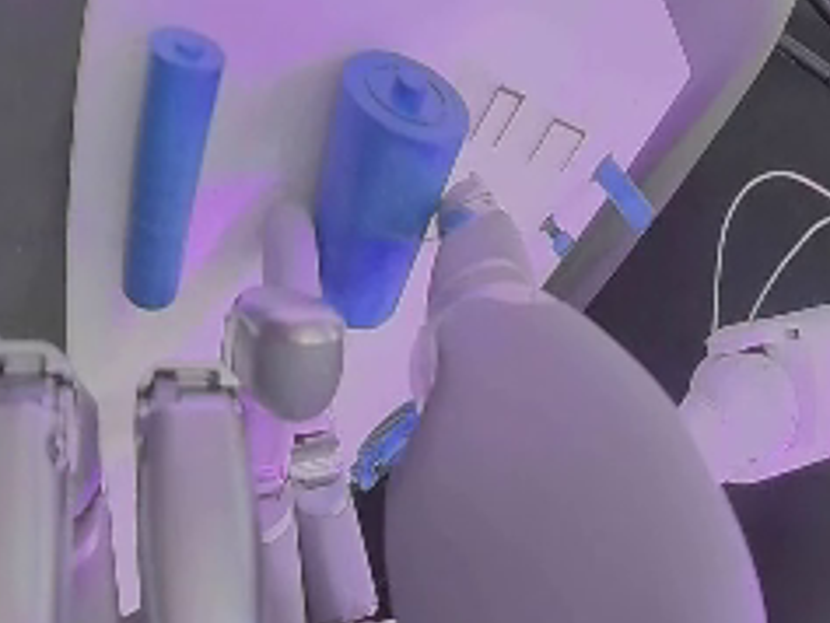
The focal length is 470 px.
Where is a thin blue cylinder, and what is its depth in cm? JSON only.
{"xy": [173, 159], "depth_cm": 7.9}
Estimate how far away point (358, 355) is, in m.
0.238
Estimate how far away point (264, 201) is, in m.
0.125
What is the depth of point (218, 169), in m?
0.107
